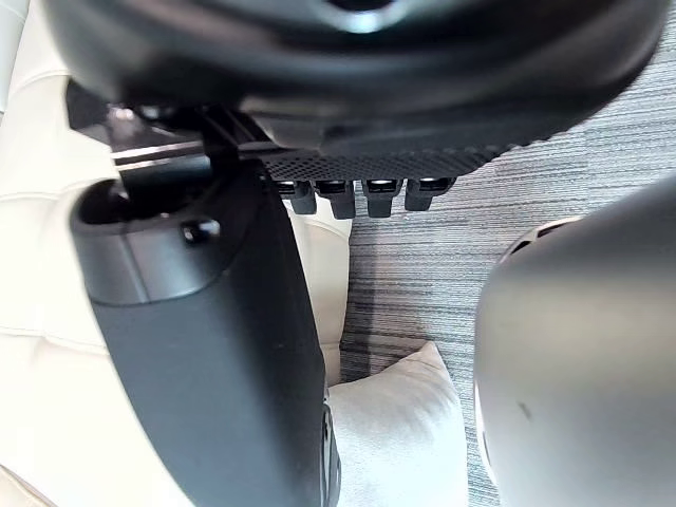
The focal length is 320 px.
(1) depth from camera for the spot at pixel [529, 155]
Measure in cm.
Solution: Roughly 54.4 cm.
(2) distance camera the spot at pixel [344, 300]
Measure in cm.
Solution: Its depth is about 58.1 cm.
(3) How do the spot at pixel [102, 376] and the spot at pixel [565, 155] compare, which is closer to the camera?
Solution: The spot at pixel [102, 376] is in front.
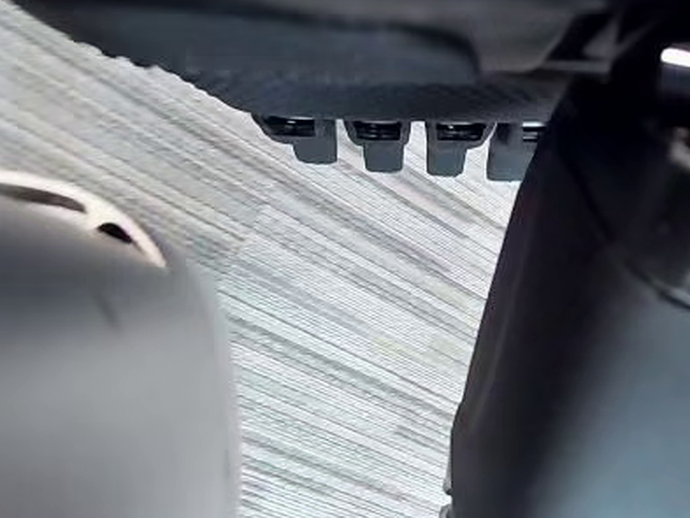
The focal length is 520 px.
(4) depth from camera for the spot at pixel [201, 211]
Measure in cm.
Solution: Roughly 54.9 cm.
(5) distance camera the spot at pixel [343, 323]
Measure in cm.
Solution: Its depth is about 58.0 cm.
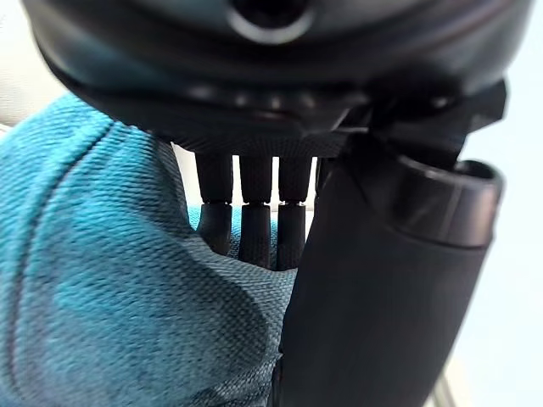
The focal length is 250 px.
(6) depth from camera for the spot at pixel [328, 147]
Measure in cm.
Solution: Roughly 6.8 cm.
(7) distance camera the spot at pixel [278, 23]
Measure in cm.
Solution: Its depth is about 3.7 cm.
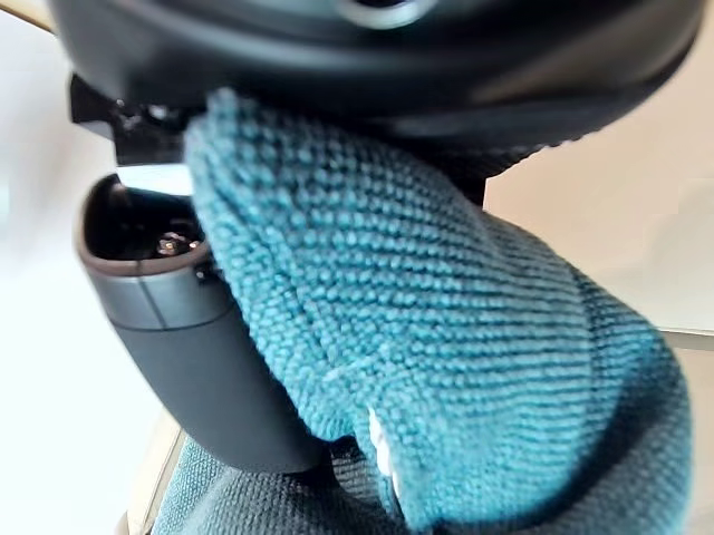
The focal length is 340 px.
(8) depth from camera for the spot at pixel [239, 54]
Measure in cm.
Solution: Roughly 4.4 cm.
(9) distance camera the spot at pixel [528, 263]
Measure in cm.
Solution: Its depth is about 6.6 cm.
